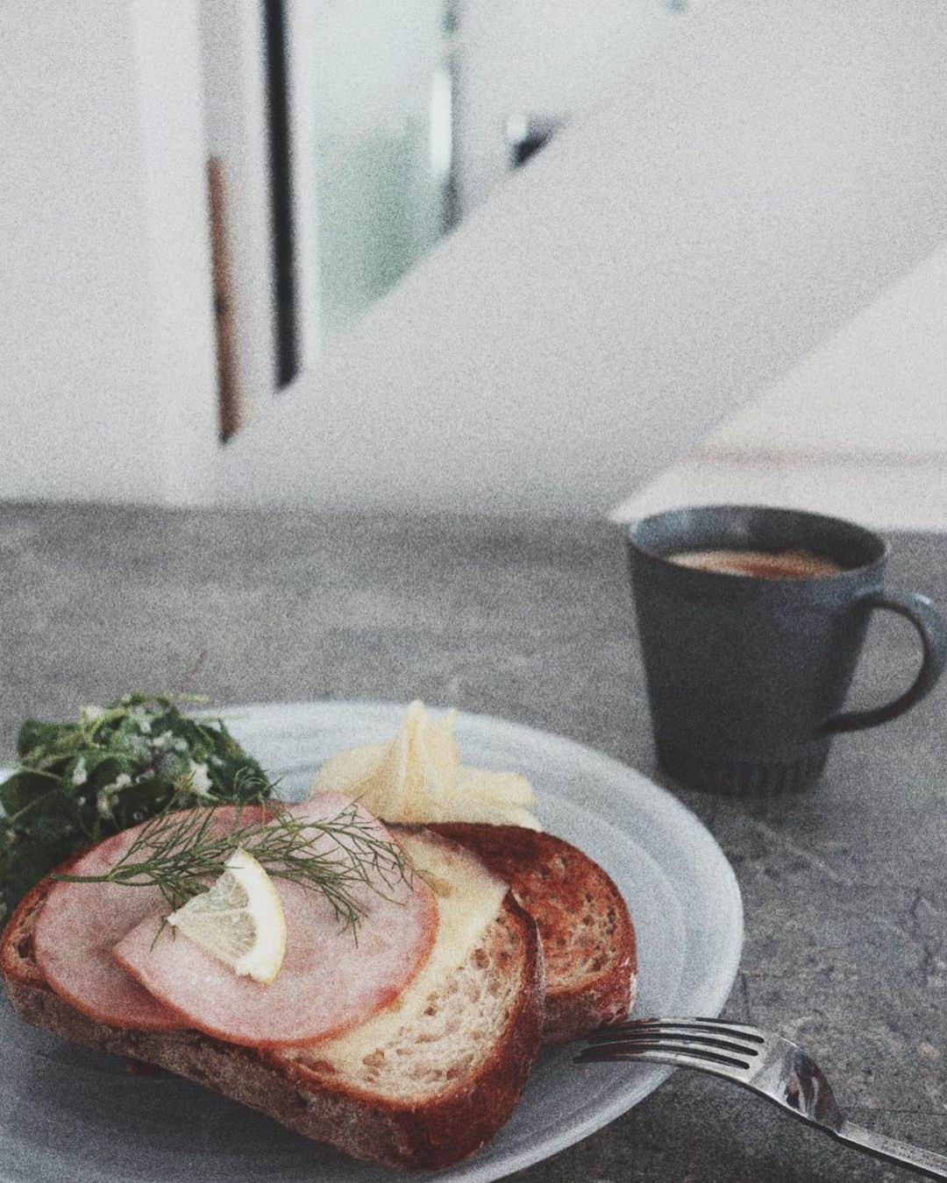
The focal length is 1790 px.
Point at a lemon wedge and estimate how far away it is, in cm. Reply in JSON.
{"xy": [238, 919], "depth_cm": 50.8}
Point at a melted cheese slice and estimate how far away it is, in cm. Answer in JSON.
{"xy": [449, 949], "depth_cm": 53.9}
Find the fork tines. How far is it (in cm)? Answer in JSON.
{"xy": [676, 1040], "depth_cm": 51.1}
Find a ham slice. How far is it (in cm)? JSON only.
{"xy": [308, 966], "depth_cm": 50.8}
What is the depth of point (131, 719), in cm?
67.6
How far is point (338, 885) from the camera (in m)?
0.534
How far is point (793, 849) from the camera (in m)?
0.705
